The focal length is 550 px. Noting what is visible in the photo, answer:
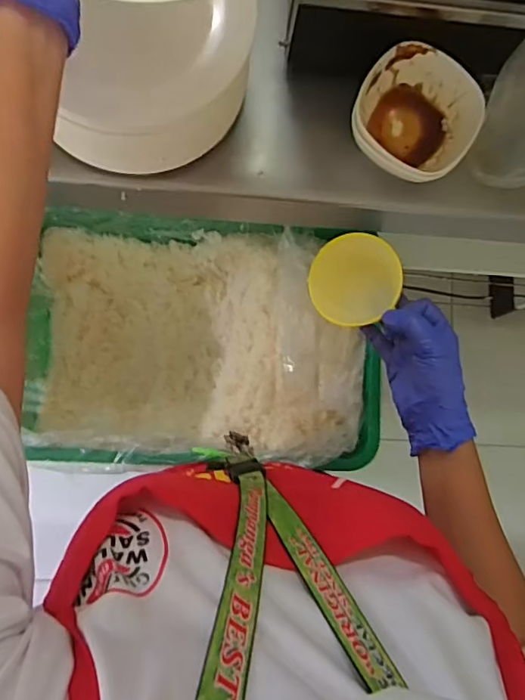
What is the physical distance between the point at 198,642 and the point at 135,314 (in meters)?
0.741

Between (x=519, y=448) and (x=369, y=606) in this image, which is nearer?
(x=369, y=606)

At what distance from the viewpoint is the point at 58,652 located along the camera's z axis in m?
0.217

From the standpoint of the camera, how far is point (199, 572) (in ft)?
0.922

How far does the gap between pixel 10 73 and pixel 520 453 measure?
1.829 m

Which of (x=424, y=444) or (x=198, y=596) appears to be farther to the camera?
(x=424, y=444)

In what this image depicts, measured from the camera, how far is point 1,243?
334 mm

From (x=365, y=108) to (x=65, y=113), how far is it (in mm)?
333

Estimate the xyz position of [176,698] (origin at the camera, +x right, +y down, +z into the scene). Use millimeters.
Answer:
(-33, 134, 211)

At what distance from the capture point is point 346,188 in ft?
2.270

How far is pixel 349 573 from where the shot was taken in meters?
0.299

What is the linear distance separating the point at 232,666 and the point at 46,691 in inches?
2.90

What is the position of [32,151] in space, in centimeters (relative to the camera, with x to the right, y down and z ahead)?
(-14.9, -12.9, 35.6)

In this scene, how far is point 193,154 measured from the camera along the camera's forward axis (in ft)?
2.024

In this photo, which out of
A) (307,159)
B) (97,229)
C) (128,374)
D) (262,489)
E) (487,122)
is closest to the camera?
(262,489)

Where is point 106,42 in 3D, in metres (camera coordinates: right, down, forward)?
(-0.146, -0.287, 0.512)

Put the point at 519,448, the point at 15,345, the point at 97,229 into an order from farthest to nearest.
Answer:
1. the point at 519,448
2. the point at 97,229
3. the point at 15,345

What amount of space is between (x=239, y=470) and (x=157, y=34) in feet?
1.339

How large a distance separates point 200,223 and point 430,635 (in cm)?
62.3

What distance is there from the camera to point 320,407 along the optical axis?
76.8 centimetres

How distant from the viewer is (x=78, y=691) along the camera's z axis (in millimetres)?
206

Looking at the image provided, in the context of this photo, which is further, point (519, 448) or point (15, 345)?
point (519, 448)

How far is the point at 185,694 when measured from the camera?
0.702 ft
